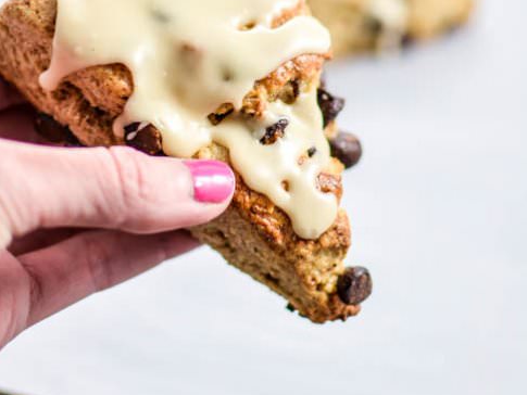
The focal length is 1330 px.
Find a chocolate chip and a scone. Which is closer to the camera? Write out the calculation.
Chocolate chip: at (53, 130), depth ≈ 32.3 cm
Scone: at (197, 81), depth ≈ 29.3 cm
Compare the depths: 29.3 < 32.3
Closer to the camera: scone
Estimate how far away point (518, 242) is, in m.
0.406
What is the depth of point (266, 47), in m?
0.297
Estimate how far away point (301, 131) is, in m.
0.299
